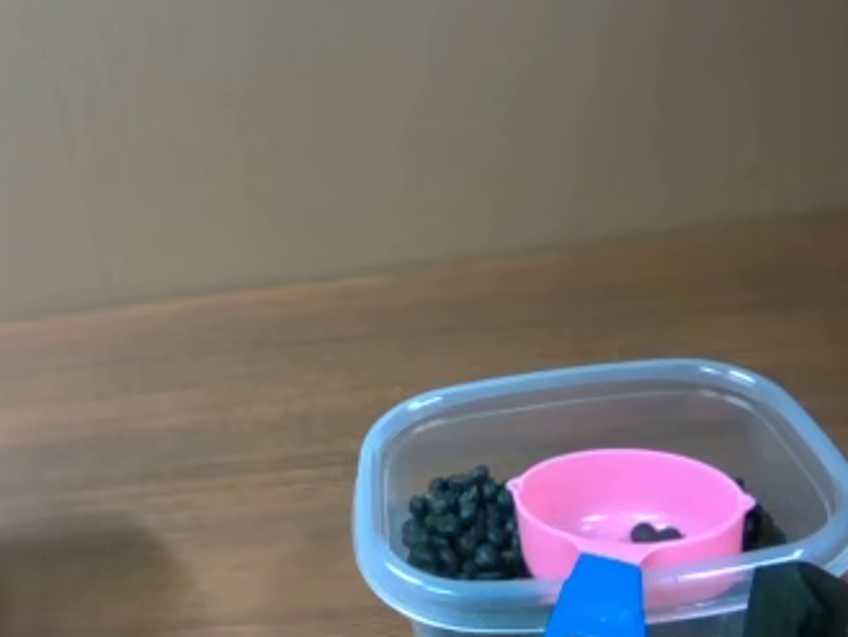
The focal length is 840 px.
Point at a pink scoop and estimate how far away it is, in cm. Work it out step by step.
Position in the image: (596, 491)
Edges: (518, 521), (743, 494)
Size in the image = sqrt((743 - 518)**2 + (521 - 494)**2) = 227 px
Physical size ~ 7.6 cm
Distance from the camera = focal length * physical size / size in the image = 840 * 7.6 / 227 = 28.1 cm
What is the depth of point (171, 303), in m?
0.638
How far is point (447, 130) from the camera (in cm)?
59.2
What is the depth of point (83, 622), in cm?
35.3
